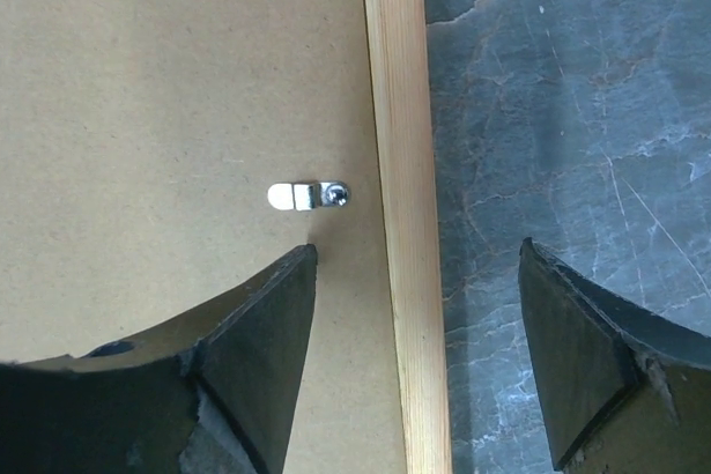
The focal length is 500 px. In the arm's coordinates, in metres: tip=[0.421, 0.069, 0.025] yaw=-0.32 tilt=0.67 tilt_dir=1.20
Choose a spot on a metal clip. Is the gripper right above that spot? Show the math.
Metal clip: pixel (310, 198)
Where the gripper would land: (415, 249)
Offset right in the image: about -0.033 m
Offset up in the image: about 0.014 m
Image right, in the arm's axes = (cos(yaw), sin(yaw)) = (cos(-0.32), sin(-0.32)) = (0.949, -0.315)
Image up, in the arm's axes = (-sin(yaw), cos(yaw)) = (0.315, 0.949)
Move = offset right * image right + offset up * image up = -0.033 * (0.949, -0.315) + 0.014 * (0.315, 0.949) = (-0.027, 0.024) m
New position = tip + move = (0.421, 0.069) + (-0.027, 0.024) = (0.394, 0.093) m
Distance to move = sqrt((-0.027)^2 + 0.024^2) = 0.036 m
Lined up (within 0.02 m)? 0.036 >= 0.02, so no
